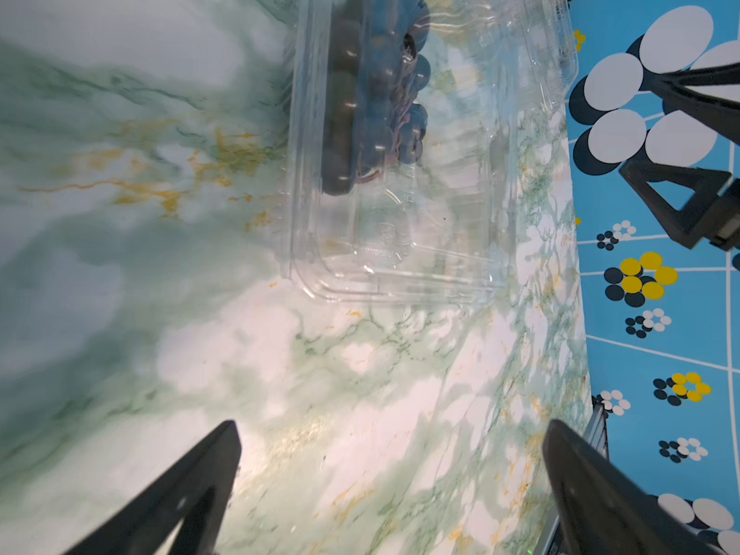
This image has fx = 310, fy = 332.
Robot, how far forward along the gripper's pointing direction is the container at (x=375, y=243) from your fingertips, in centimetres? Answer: 11.9 cm.
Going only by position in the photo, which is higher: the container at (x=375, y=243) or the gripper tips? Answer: The container at (x=375, y=243).
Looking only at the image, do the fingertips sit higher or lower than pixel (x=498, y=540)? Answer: Higher.
